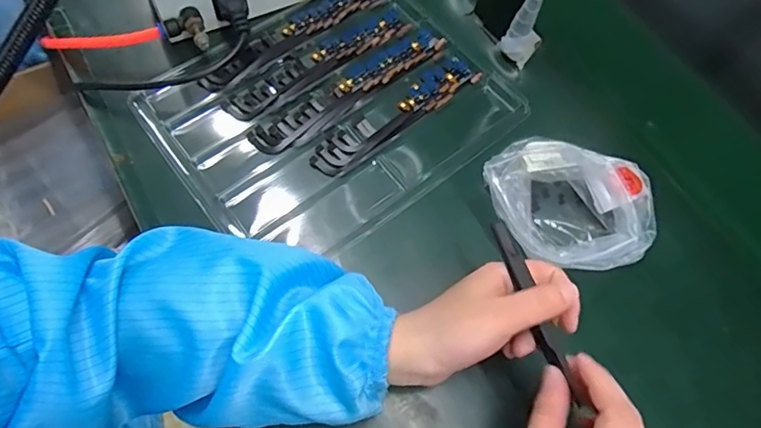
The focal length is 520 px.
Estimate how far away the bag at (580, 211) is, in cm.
39.3
